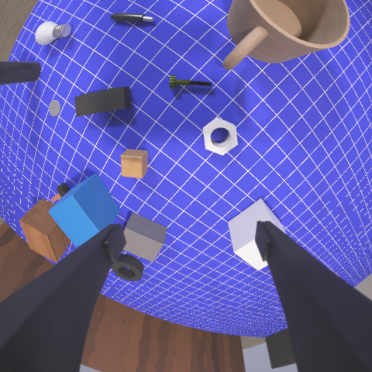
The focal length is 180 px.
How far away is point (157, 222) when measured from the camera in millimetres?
244

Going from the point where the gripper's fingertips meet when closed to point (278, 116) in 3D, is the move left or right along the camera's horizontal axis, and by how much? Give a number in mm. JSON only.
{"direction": "right", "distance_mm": 97}

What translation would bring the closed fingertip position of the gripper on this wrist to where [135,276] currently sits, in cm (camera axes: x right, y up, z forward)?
(-9.2, -13.0, 18.8)

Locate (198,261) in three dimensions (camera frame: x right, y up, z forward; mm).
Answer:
(17, -123, 278)

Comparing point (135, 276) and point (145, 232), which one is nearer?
point (145, 232)

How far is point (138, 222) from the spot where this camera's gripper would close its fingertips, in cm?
15.0

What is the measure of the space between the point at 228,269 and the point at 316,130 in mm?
256

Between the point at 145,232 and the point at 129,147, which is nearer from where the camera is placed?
the point at 129,147

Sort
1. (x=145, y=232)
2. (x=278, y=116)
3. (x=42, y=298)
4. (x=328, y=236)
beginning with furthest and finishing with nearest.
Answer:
(x=328, y=236) → (x=145, y=232) → (x=278, y=116) → (x=42, y=298)

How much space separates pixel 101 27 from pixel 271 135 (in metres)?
0.233

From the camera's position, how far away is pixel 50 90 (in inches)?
6.58

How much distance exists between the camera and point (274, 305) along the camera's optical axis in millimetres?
364

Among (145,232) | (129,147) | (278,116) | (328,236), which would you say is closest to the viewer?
(278,116)

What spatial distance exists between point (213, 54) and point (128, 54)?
3.49 inches

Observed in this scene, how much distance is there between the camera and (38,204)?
232mm

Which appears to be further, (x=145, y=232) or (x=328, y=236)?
(x=328, y=236)

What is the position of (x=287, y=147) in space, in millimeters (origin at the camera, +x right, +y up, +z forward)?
(117, 46, 183)

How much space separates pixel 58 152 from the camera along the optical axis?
0.206 m

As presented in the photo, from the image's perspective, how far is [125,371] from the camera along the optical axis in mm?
309

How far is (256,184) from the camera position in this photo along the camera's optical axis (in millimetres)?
208

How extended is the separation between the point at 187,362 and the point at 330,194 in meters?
0.688

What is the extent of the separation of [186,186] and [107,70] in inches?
6.50

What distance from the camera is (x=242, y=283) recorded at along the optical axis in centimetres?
30.7

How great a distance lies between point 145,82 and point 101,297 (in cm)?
60.4

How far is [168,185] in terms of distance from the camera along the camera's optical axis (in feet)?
0.713

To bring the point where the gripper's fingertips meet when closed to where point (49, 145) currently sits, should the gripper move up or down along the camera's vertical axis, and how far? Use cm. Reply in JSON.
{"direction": "up", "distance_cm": 8.0}

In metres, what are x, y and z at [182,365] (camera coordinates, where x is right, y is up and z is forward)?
(-0.040, -0.615, 0.409)
